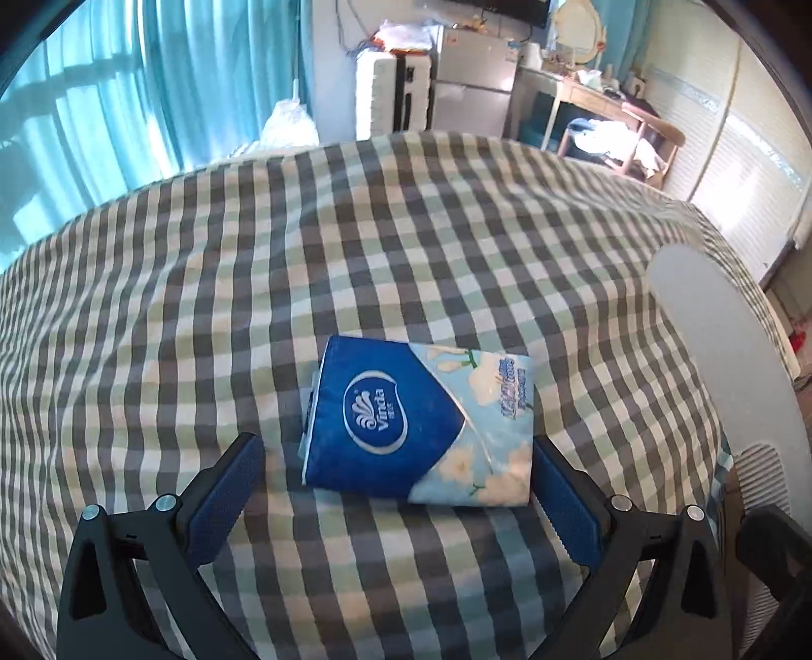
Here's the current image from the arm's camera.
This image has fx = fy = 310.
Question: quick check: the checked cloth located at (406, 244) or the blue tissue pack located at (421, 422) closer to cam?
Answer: The blue tissue pack.

